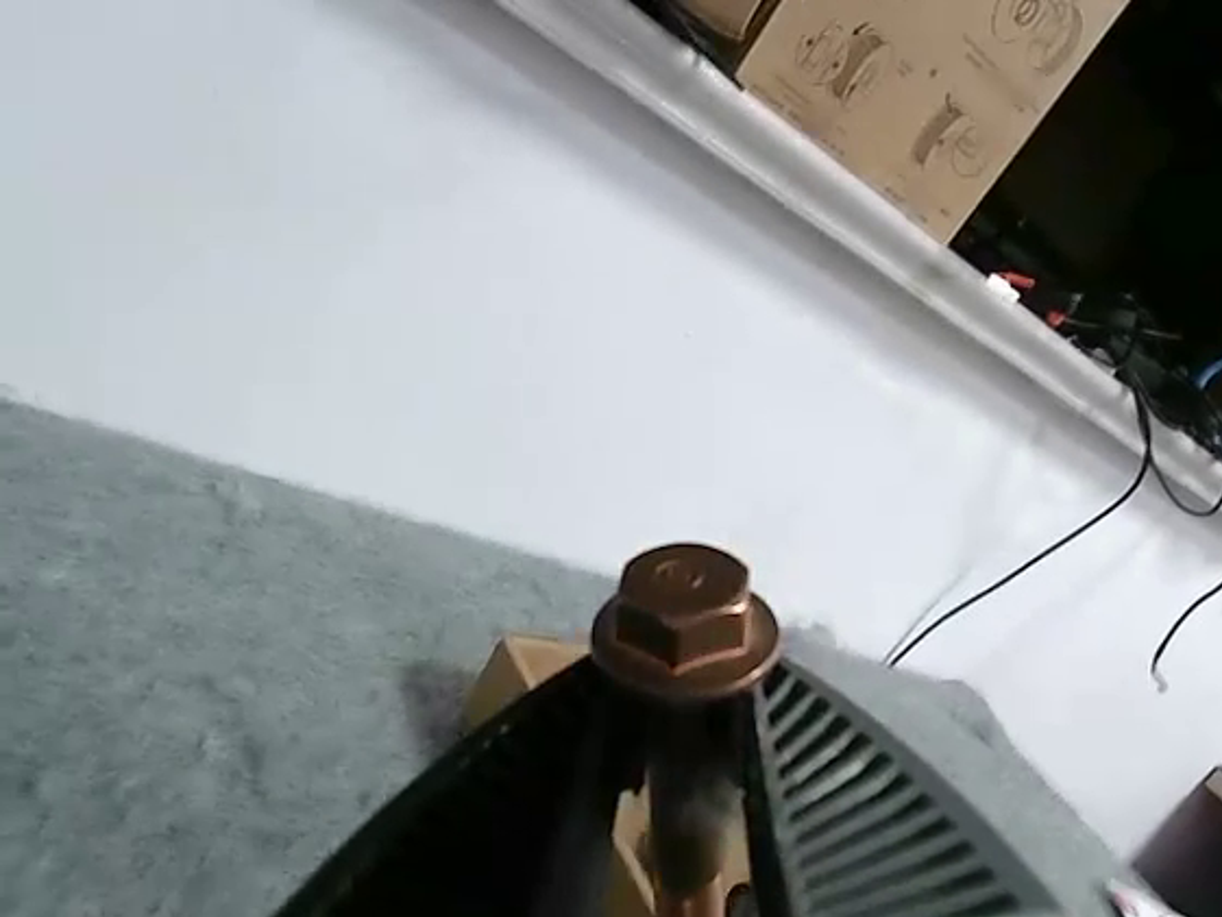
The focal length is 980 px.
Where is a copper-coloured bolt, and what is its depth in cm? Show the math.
Pixel: (685, 632)
Edge pixels: (595, 622), (774, 622)
Size in the image = 774 - 595 = 179 px
Real size ≈ 2.2 cm
Depth = focal length * real size / size in the image = 980 * 2.2 / 179 = 12.0 cm
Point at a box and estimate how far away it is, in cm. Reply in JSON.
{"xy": [922, 92], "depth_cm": 54.7}
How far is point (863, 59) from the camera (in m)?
0.52
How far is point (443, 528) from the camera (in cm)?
51.6
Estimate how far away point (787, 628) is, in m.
0.69
